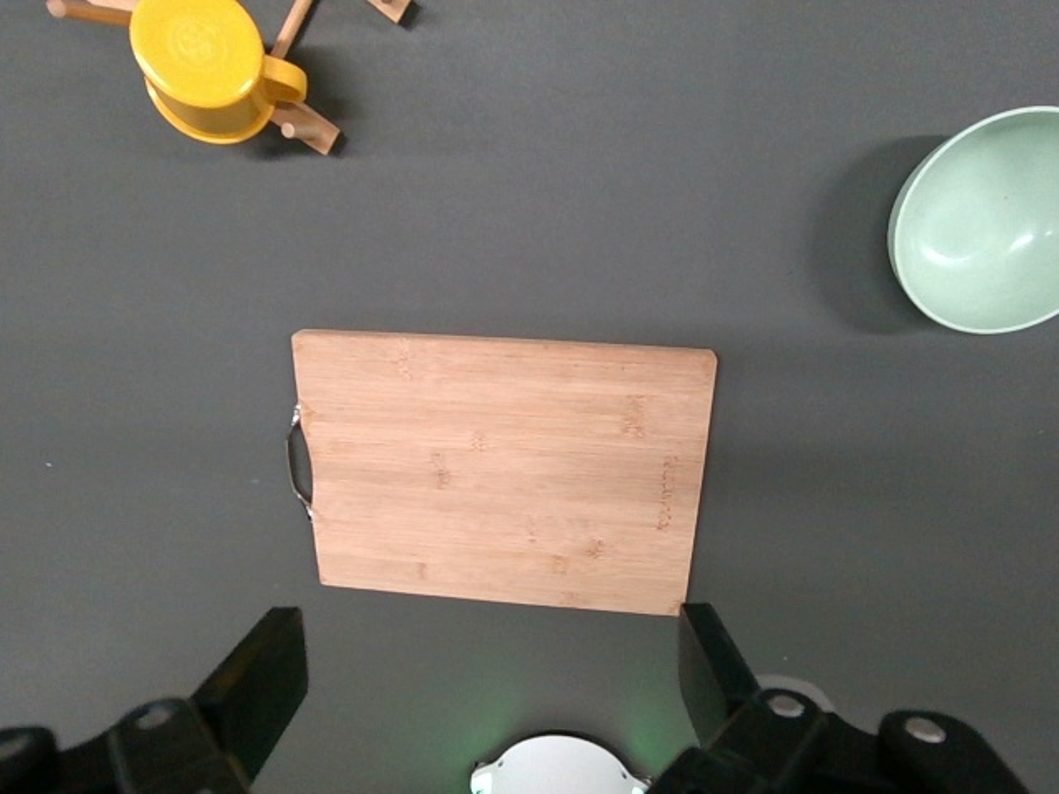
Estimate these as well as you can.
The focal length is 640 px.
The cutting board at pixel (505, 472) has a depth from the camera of 52.9 centimeters.
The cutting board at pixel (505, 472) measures 32.7 centimeters across.
